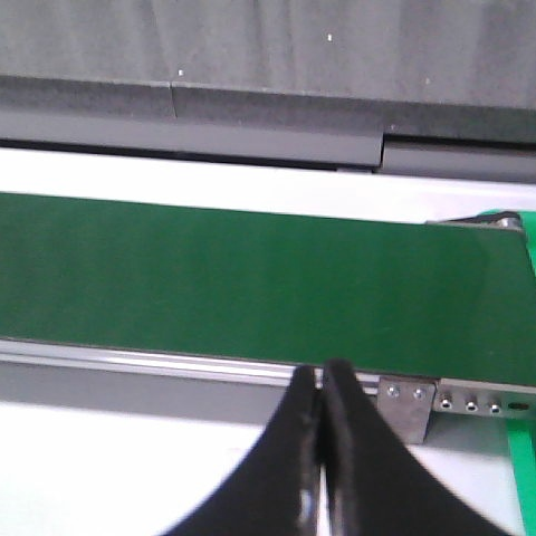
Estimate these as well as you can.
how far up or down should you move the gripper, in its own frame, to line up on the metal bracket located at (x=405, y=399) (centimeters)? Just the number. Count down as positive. 12.5
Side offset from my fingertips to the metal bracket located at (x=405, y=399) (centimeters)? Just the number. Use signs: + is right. 5.1
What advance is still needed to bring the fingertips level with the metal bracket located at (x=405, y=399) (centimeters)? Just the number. 17.9
